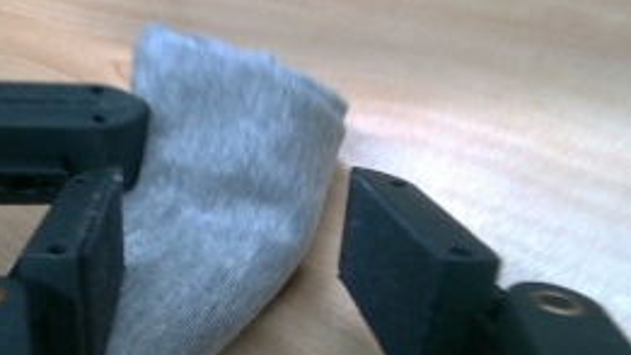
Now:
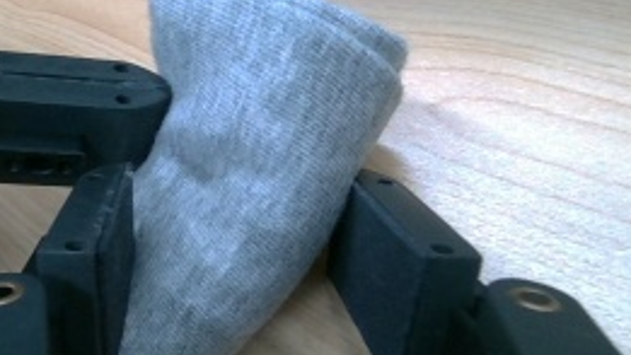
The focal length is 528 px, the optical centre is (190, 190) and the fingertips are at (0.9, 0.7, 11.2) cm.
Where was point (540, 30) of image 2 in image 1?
[436, 78]
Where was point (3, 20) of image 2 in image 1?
out of view
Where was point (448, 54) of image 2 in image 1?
[363, 97]
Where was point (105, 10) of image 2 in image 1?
[73, 57]
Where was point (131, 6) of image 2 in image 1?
[97, 52]
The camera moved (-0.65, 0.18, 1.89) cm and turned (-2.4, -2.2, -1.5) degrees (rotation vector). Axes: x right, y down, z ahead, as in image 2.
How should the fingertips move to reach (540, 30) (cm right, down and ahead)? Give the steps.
Same point in image 1: (436, 78)
Lens distortion: small
With the camera's turn undone = (436, 78) rotated by (2.4, 2.2, 1.5) degrees = (467, 59)
Parallax in x = 467 - 540 = -73 px
Pixels from centre = 467 - 190 = 277 px
Depth = (focal length * move right - pixels from centre * move ahead) / parallax = (528 * (-0.65) - 277 * 1.89) / (-73) = (-343.2 - 523.53) / (-73) = -866.73 / (-73) = 11.9 cm
Right of the camera = (x - centre x) * depth / focal length = (540 - 190) * 11.9 / 528 = 7.9 cm
Down from the camera = (y - centre y) * depth / focal length = (30 - 190) * 11.9 / 528 = -3.6 cm
Offset = (right, down, depth) - fingertips = (7.9, -3.6, 11.9) - (0.9, 0.7, 11.2) = (7.0, -4.3, 0.7) cm
Between the fingers? no
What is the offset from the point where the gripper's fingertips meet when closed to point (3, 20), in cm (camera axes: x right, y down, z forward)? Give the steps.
Same point in image 1: out of view, so can't triangulate
Depth by eye: about 21.8 cm
Right of the camera = (x - centre x) * depth / focal length = (3 - 190) * 21.8 / 528 = -7.7 cm
Down from the camera = (y - centre y) * depth / focal length = (20 - 190) * 21.8 / 528 = -7.0 cm
Offset = (right, down, depth) - fingertips = (-7.7, -7.0, 21.8) - (0.9, 0.7, 11.2) = (-8.6, -7.7, 10.6) cm
Between the fingers? no
